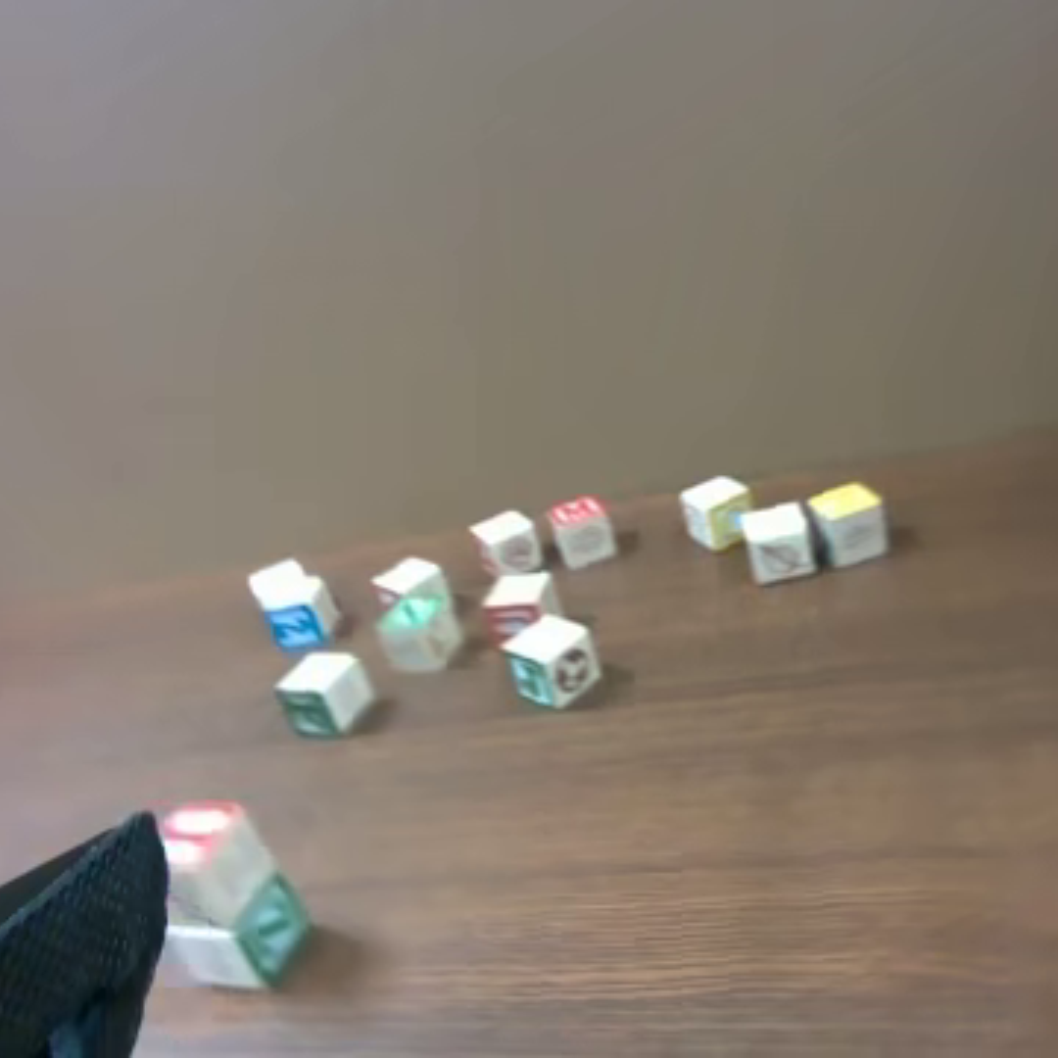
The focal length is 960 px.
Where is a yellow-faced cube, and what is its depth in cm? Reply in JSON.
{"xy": [847, 521], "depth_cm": 49.2}
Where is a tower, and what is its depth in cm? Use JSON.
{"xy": [218, 889], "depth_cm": 32.6}
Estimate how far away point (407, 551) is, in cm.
66.6
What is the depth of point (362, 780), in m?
0.436
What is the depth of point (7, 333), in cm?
65.3
